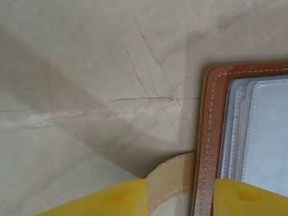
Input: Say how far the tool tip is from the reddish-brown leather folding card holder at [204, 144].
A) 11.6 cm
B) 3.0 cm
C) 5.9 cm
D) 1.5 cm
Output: C)
